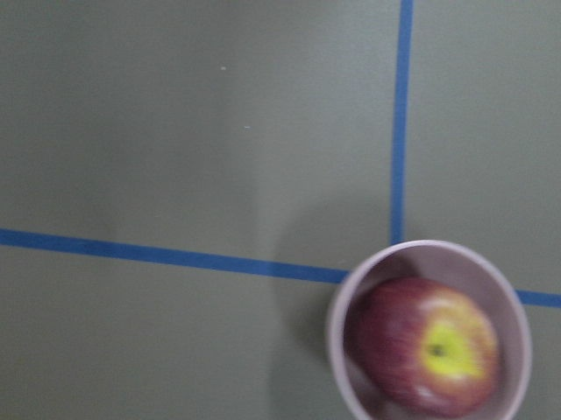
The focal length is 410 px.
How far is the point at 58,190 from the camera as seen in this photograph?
26.1cm

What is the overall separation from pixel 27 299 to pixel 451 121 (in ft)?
1.04

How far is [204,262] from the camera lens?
268 mm

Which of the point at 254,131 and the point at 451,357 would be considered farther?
the point at 254,131

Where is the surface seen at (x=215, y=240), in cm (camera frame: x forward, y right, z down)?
(27.1, -4.4, 1.9)

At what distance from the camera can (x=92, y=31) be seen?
0.27 metres

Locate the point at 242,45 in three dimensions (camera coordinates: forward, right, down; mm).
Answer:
(288, -27, -118)

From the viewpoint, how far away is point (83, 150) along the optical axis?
26.6 cm

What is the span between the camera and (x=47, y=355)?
25.0cm

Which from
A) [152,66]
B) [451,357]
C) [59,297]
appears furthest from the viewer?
[152,66]

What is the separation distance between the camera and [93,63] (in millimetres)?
272

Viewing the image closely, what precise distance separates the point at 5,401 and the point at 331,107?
0.28 m

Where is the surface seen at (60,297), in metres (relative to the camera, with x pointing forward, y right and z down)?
(0.255, -0.138, 0.054)

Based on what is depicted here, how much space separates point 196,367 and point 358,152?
7.22 inches

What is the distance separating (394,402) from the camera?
0.792 feet

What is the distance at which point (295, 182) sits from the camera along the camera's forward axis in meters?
0.28

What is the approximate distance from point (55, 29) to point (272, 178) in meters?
0.17

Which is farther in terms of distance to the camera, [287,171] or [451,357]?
[287,171]

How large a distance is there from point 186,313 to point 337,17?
0.24 m

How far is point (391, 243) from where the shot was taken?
0.29m

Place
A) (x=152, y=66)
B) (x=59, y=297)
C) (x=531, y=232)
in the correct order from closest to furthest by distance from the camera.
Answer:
(x=59, y=297), (x=152, y=66), (x=531, y=232)

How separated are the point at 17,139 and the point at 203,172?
0.393 ft
